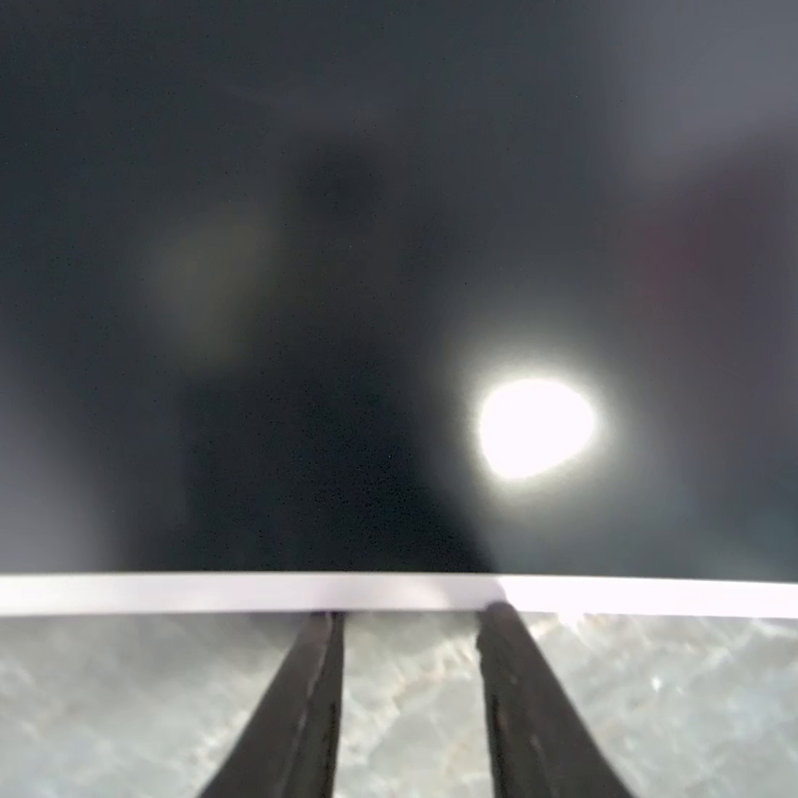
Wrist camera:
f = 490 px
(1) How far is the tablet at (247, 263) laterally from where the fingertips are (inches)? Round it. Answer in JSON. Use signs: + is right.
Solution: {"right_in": -1}
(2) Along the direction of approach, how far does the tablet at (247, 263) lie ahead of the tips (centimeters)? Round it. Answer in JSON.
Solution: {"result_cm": 1}
